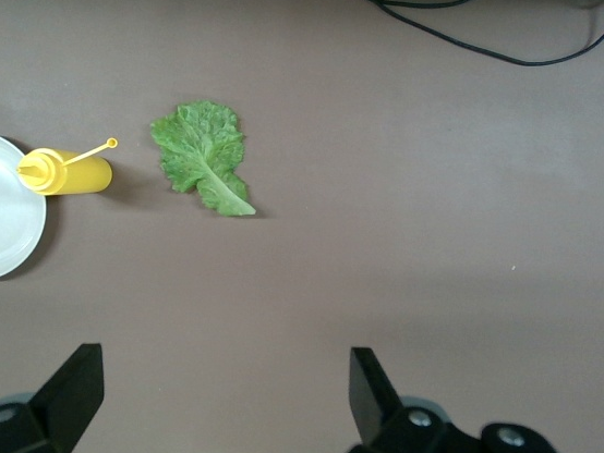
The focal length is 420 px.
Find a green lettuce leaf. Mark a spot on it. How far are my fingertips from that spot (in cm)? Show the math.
Where the fingertips would meet: pixel (230, 356), depth ~ 16.4 cm
Green lettuce leaf: pixel (197, 138), depth ~ 54.4 cm
Ahead = object depth - fingertip depth = 54.4 - 16.4 = 38.0 cm
Right of the fingertips ~ -6.6 cm
Down from the fingertips ~ -14.3 cm
Straight-line distance = sqrt(ahead**2 + right**2 + down**2) = sqrt(38.0**2 + (-6.6)**2 + (-14.3)**2) = 41.1 cm
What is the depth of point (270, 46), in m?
0.55
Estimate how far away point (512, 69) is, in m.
0.55
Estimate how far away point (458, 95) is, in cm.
55.5
